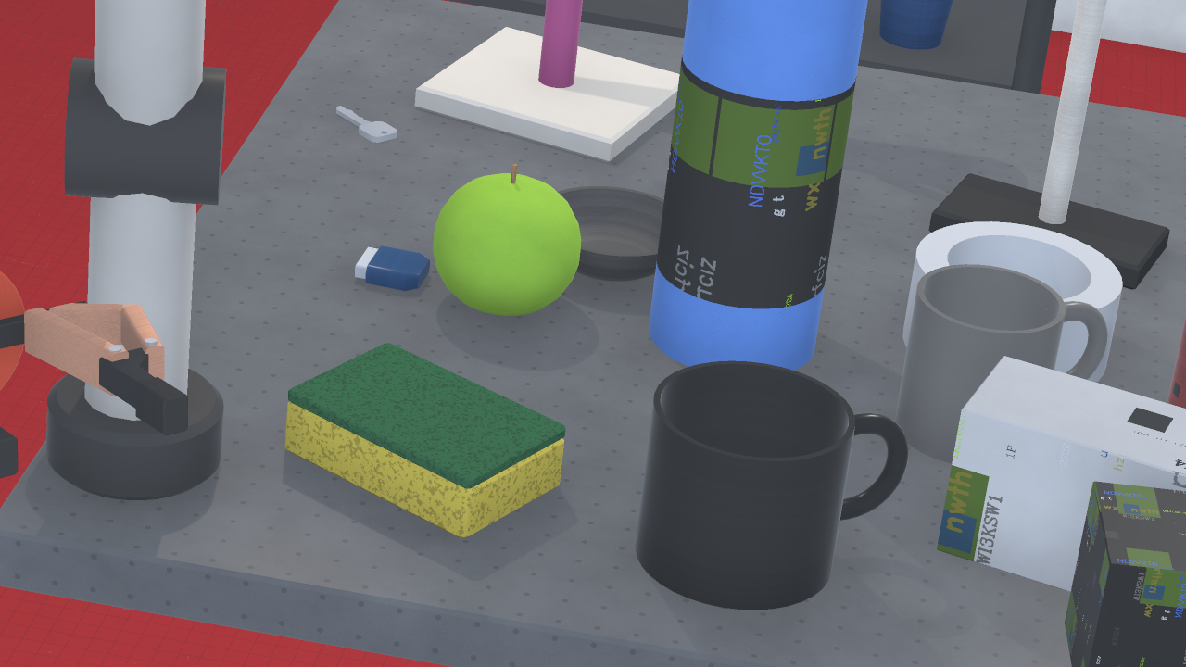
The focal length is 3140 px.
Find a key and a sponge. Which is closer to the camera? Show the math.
Key: at (369, 128), depth ≈ 182.7 cm
Sponge: at (424, 439), depth ≈ 145.2 cm
Compare the depths: 145.2 < 182.7
Answer: sponge
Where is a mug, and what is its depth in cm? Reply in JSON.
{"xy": [973, 351], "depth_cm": 152.2}
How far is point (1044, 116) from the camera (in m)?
1.955
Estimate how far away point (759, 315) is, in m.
1.593
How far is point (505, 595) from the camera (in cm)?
140.3
